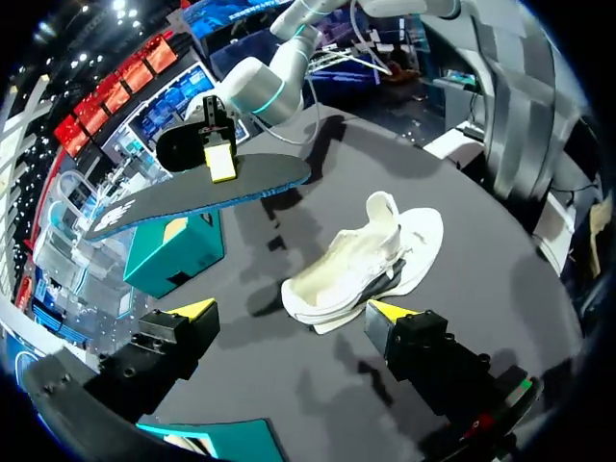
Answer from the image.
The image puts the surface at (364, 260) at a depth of twenty-eight centimetres.
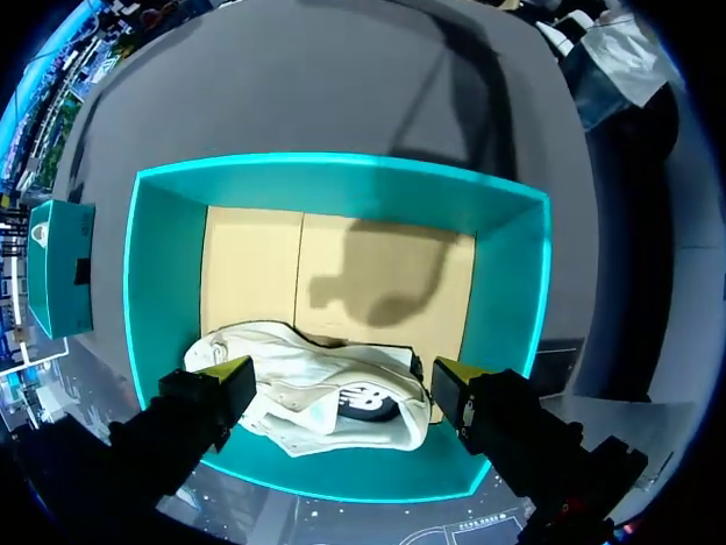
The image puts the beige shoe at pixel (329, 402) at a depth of twenty centimetres.
